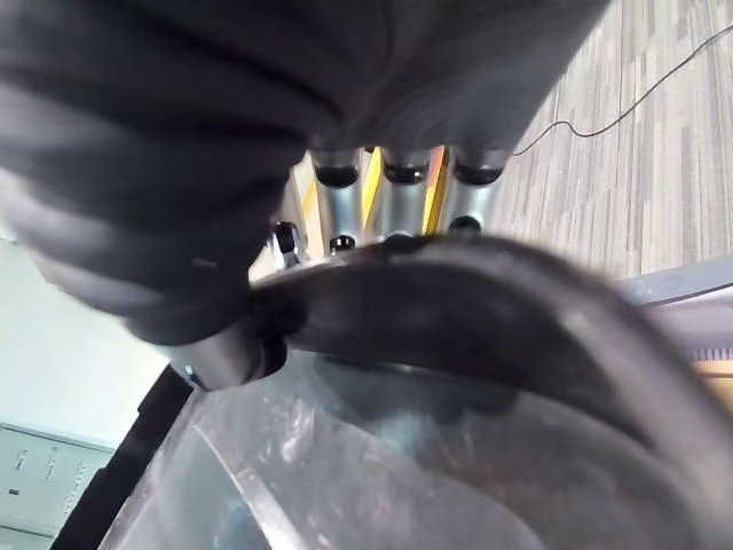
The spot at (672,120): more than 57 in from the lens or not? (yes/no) no
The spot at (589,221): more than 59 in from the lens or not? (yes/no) no
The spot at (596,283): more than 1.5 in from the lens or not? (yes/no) yes
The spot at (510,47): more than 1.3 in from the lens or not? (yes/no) yes
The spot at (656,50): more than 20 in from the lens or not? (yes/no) yes
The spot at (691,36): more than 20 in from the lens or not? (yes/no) yes
